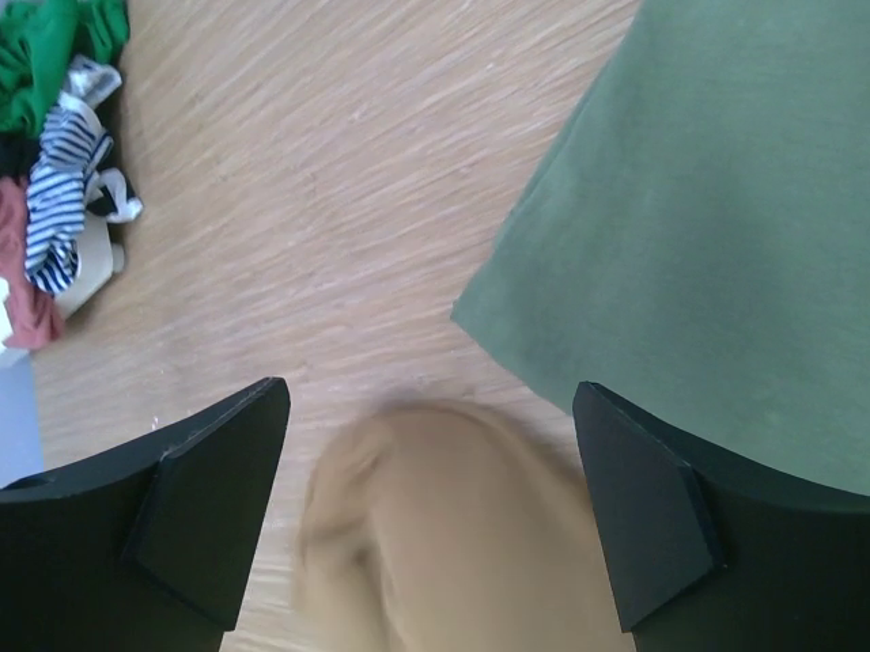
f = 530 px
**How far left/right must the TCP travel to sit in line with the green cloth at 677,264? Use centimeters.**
9.6 to the right

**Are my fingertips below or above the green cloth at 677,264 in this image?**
below

